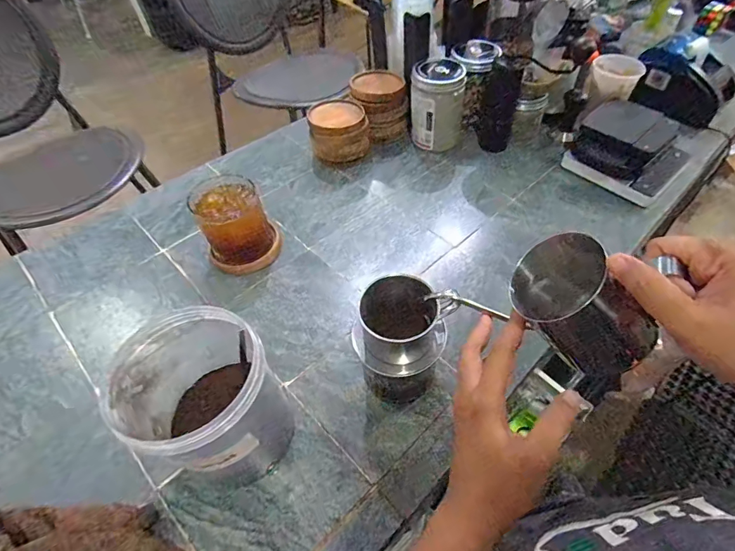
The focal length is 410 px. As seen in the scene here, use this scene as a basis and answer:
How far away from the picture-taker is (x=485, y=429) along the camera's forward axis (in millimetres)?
263

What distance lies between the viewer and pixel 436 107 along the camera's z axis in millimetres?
679

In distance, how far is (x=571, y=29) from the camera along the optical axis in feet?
2.072

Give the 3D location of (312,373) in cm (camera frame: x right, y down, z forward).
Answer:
(-6.1, 11.4, 48.7)

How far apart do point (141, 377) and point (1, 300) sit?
35.8cm

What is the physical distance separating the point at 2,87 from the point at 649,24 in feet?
5.011

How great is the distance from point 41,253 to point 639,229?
0.875m

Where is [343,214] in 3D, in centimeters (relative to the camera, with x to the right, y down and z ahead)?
(-3.4, -9.6, 64.7)

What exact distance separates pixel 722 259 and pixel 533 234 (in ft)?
1.289

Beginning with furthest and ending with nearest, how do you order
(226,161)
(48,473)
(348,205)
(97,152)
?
(97,152)
(226,161)
(348,205)
(48,473)

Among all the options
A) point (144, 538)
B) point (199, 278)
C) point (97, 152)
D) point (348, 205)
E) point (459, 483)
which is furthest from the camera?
point (97, 152)

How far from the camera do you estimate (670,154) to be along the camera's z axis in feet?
2.099

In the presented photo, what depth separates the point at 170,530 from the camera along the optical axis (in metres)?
0.401

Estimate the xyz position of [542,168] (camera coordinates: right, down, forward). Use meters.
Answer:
(0.303, -0.187, 0.684)

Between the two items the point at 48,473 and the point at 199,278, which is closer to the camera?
the point at 48,473

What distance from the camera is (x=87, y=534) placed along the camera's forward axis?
39.1 cm

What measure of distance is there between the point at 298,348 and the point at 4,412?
0.317 m

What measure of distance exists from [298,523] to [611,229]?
56.9 cm

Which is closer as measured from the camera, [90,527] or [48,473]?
[90,527]

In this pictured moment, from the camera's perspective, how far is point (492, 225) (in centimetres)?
61.5

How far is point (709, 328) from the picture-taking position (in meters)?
0.205

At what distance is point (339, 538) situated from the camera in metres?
0.384

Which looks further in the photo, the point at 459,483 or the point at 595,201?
the point at 595,201
